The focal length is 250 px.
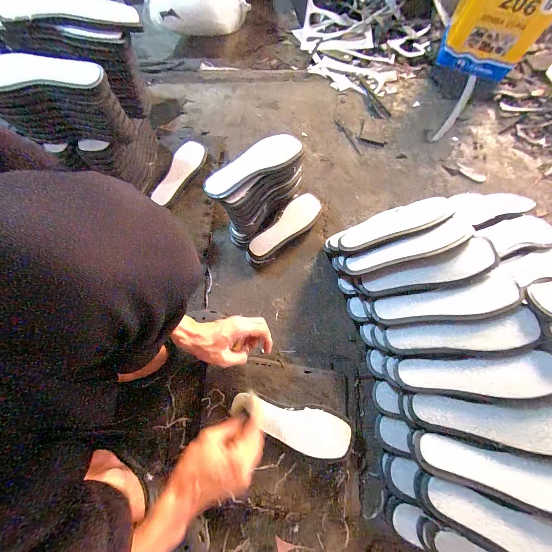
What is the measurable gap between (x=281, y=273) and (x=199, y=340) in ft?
0.890

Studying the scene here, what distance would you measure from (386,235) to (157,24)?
1.037 m

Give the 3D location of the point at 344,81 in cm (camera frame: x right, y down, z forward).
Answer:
(23.9, -68.2, 86.9)

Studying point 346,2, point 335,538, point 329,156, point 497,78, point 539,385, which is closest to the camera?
point 539,385

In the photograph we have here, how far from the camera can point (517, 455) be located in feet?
1.259

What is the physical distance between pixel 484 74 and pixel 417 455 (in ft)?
3.781

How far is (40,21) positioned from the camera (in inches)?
18.10

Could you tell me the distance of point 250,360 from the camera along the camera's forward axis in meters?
0.529

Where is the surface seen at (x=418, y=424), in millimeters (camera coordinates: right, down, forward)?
(256, 267, 447)

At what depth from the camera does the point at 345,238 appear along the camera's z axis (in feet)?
1.824

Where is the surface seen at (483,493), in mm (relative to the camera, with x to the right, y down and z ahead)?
(313, 330, 376)

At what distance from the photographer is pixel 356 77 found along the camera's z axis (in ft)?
2.876

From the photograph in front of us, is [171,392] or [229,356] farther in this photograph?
[171,392]

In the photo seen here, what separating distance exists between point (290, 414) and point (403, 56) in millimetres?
1281

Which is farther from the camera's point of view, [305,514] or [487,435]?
[305,514]

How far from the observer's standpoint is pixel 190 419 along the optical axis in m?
0.500

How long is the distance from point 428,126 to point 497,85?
0.314 meters

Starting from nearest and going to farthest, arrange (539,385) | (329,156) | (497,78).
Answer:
(539,385) < (329,156) < (497,78)

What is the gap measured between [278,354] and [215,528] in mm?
322

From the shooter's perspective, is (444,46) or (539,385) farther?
(444,46)

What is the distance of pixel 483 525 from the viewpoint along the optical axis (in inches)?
14.24

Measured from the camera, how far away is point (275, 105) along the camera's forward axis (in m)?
0.837

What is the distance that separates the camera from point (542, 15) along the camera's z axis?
2.354ft
